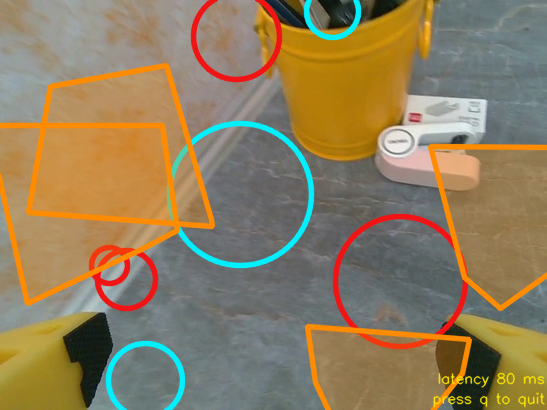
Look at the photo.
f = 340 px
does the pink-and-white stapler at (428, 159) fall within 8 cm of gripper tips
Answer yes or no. No.
